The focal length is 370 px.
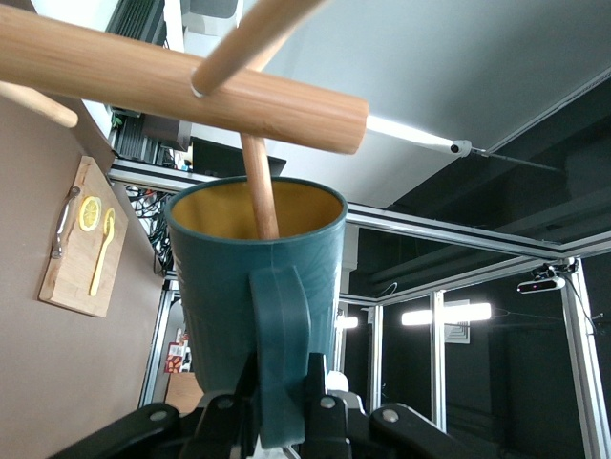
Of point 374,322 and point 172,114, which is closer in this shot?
point 172,114

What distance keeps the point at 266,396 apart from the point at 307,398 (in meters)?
0.016

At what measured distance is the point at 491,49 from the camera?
273.7 cm

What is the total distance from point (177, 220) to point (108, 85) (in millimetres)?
56

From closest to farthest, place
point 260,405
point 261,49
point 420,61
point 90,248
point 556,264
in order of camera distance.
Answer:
point 261,49 < point 260,405 < point 90,248 < point 556,264 < point 420,61

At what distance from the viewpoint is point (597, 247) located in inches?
37.83

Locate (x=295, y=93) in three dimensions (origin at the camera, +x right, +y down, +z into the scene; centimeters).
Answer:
(-0.5, -5.3, 14.0)

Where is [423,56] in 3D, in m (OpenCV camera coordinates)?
(0.899, -1.380, 2.876)

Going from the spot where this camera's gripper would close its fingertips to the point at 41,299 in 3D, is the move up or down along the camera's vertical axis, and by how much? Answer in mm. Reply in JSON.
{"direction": "down", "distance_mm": 36}

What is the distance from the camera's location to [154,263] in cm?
149.9

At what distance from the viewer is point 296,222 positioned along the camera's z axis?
0.667 feet

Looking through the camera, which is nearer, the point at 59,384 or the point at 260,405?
the point at 260,405

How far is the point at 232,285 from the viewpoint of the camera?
0.138 meters

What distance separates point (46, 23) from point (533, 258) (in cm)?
120.4

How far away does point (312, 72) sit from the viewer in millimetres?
3128

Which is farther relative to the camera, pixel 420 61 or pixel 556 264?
pixel 420 61

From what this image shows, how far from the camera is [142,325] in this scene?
58.01 inches

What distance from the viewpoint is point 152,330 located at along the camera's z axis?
1.761m

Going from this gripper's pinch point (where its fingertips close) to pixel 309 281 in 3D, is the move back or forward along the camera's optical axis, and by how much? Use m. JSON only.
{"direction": "back", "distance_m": 0.022}

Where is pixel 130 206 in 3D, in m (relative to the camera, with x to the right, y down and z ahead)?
(-0.471, -0.072, 0.973)

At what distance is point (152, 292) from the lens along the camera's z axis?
1565 millimetres

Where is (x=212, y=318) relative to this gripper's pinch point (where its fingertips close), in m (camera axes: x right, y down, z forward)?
(-0.028, -0.028, -0.016)

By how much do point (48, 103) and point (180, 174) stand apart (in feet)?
1.966

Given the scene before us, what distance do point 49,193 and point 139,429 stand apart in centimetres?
53.6

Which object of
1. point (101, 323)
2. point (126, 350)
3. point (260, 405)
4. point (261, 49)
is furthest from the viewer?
point (126, 350)

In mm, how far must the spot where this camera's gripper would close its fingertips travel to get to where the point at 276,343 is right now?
49

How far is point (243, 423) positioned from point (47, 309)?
1.970ft
